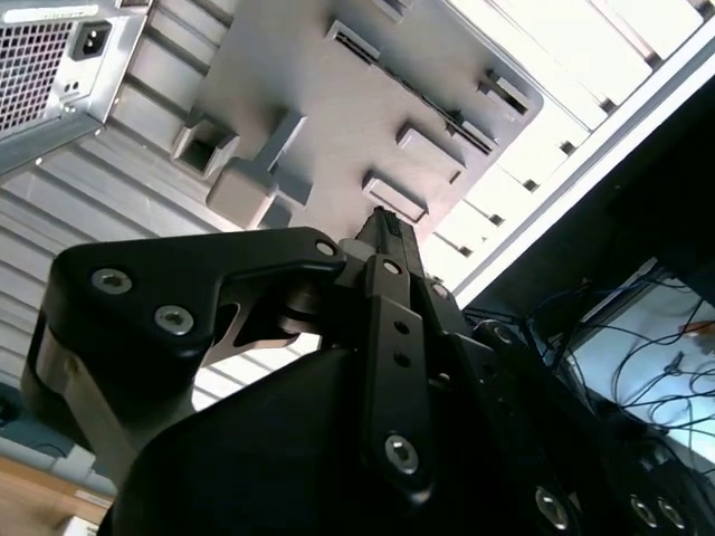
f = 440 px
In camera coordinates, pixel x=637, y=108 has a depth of 332mm.
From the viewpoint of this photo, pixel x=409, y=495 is 61mm away.
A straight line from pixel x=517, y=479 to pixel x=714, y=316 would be 1594mm long.
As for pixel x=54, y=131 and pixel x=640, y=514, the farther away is pixel x=54, y=131.
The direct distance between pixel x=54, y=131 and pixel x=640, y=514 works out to 364mm.
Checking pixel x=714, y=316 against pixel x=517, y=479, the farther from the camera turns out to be pixel x=714, y=316.
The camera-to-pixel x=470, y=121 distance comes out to 334mm.
